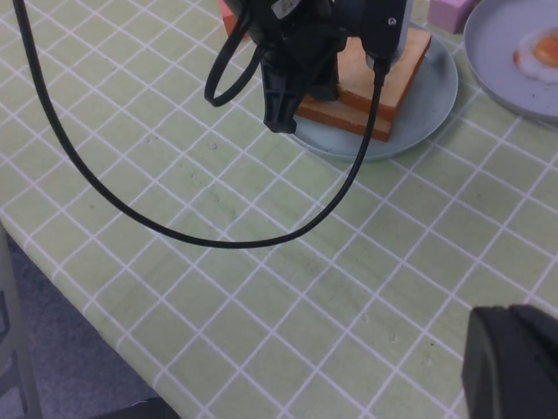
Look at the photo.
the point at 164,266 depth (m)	0.48
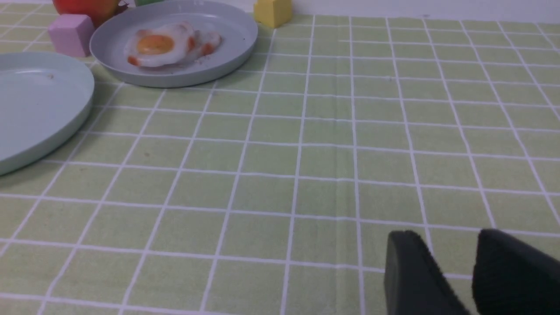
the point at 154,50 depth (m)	0.43
